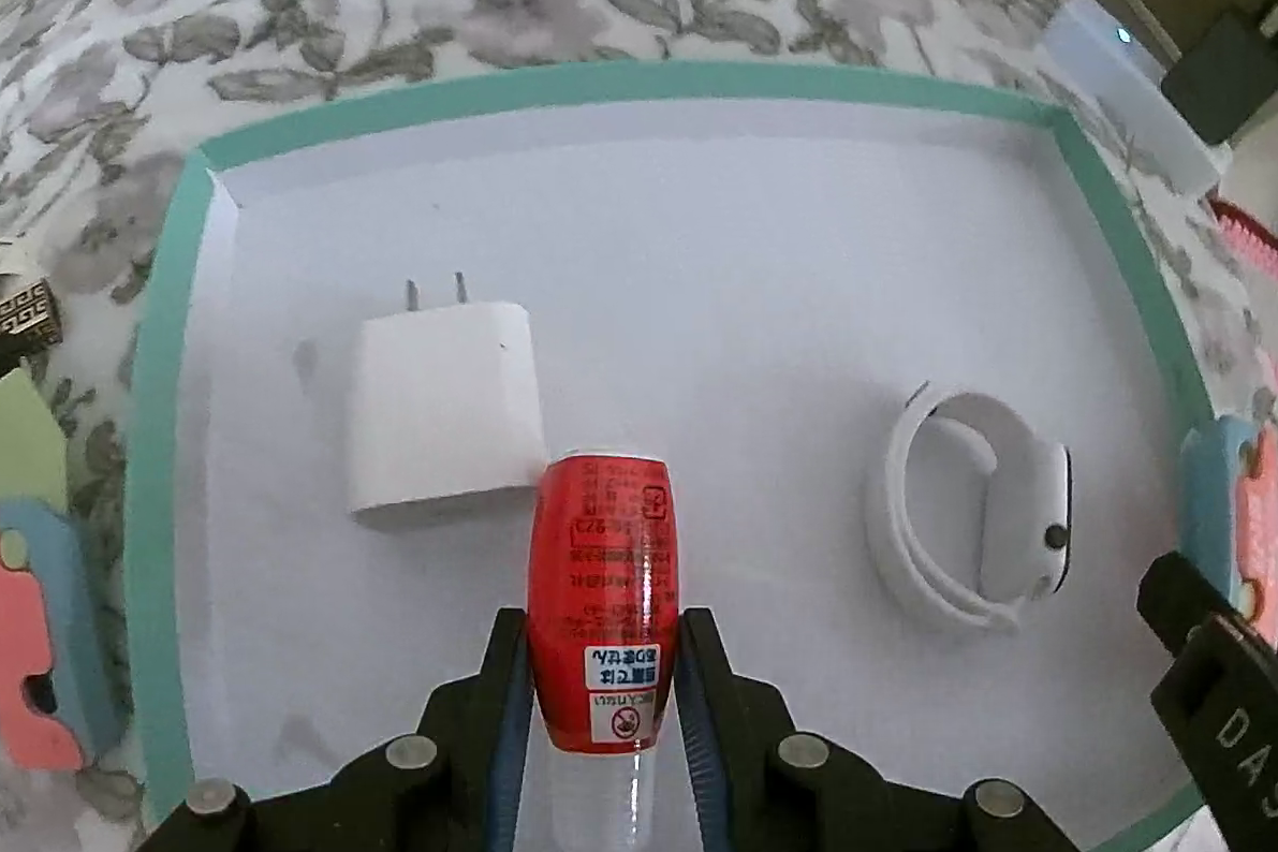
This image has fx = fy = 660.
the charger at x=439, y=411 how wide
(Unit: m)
about 0.040 m
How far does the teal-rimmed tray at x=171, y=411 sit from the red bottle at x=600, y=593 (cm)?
about 11.6 cm
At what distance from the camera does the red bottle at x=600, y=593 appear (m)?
about 0.107 m
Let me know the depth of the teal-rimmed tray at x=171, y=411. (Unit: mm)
about 139 mm
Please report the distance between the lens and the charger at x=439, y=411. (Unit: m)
about 0.129 m
